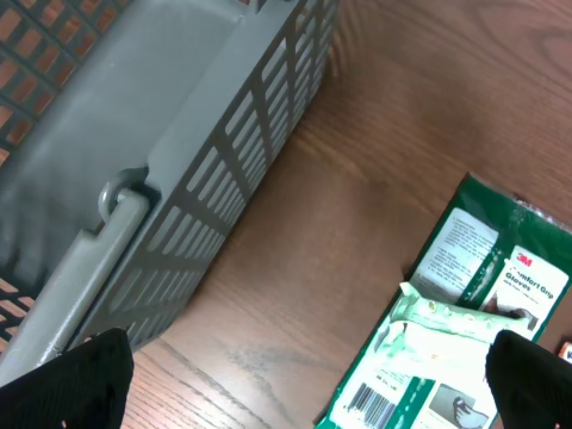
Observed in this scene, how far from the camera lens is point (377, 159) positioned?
41.4 centimetres

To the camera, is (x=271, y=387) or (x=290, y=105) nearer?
(x=290, y=105)

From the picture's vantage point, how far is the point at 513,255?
370 millimetres

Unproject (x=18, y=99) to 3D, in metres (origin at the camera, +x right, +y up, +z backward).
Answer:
(-0.253, 0.109, -0.378)

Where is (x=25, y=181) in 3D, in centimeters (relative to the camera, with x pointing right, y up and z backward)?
(-27.0, 3.4, -41.4)

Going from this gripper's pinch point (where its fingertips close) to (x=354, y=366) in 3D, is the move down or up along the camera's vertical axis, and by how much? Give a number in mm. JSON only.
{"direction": "down", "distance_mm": 112}

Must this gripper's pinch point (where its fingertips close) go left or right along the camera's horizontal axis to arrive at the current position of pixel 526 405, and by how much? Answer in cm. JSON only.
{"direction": "right", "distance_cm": 4.7}

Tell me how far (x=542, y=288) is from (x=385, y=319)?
0.513 feet

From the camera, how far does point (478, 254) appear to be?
373mm

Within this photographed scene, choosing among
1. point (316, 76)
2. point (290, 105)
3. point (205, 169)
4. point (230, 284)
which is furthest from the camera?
point (230, 284)

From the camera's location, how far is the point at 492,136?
410 mm

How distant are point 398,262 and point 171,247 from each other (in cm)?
25.2

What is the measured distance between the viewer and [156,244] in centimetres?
18.8

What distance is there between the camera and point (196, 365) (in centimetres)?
38.6

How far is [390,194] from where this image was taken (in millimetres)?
405

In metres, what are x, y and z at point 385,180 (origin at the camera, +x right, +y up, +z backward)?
(0.106, 0.036, -0.409)

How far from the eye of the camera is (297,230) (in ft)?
1.33

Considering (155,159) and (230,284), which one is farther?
(230,284)

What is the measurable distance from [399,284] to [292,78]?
0.23 m

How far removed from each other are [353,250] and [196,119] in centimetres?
28.2

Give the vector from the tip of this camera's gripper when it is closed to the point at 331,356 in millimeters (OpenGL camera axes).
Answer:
(41, -106, -282)

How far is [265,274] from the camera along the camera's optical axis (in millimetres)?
398

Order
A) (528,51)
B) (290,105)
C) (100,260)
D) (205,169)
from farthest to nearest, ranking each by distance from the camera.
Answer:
(528,51)
(290,105)
(205,169)
(100,260)

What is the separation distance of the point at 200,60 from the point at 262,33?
1.011 ft

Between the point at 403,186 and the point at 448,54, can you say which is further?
the point at 448,54

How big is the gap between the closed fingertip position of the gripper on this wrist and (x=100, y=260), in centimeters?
8.2

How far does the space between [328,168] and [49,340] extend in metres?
0.32
